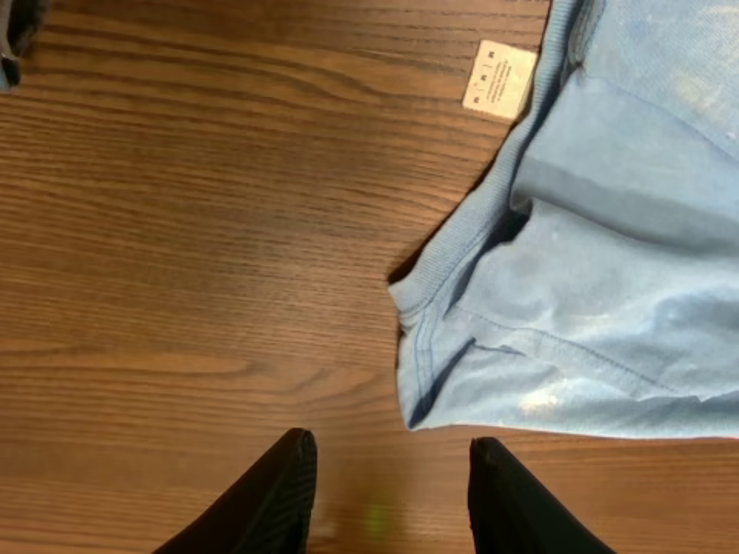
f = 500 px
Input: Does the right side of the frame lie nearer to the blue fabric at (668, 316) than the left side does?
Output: Yes
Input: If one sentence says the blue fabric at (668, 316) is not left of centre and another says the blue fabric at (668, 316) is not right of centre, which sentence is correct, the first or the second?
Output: The first
